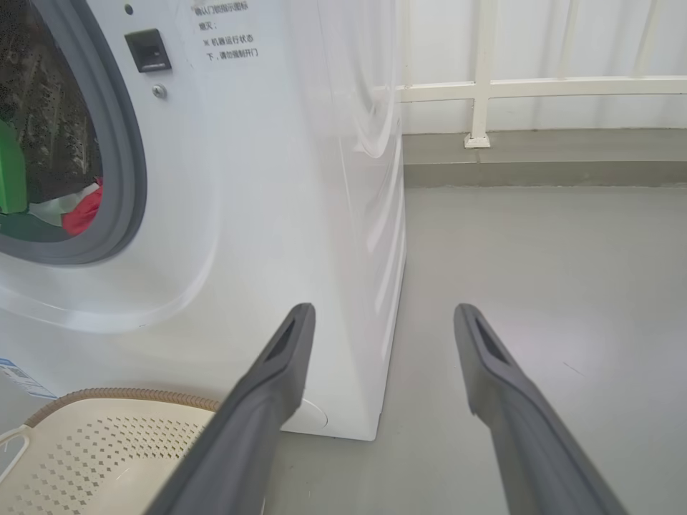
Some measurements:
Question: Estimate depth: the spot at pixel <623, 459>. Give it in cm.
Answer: approximately 39.0 centimeters

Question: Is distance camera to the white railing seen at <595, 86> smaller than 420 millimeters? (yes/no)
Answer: no

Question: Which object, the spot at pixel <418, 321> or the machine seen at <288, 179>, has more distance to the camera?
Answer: the spot at pixel <418, 321>

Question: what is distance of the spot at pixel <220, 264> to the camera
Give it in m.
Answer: approximately 0.292 meters

